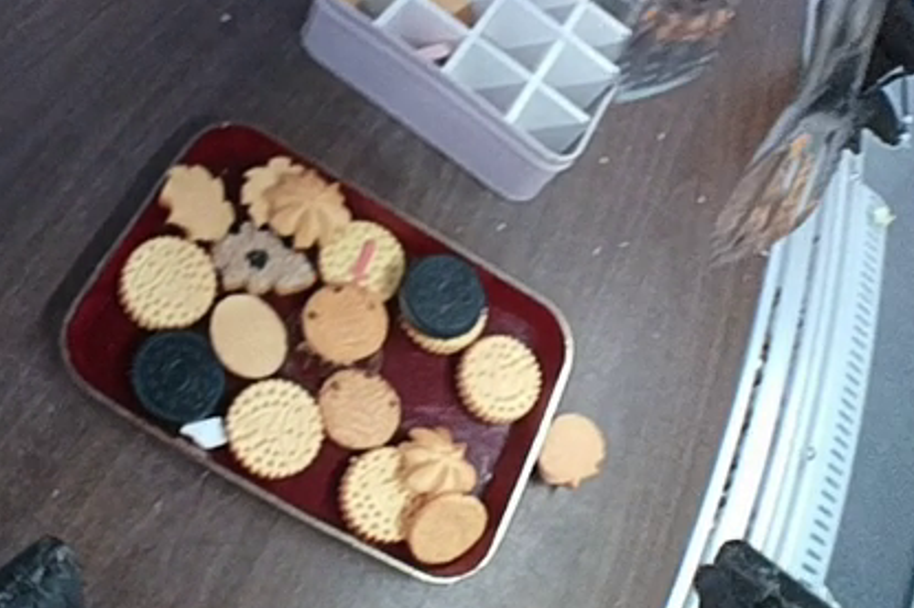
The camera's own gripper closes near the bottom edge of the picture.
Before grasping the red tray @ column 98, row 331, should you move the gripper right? No.
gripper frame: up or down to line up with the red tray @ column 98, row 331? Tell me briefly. It's down.
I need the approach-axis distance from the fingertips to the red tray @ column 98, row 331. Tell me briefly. Estimated 22.2 centimetres.
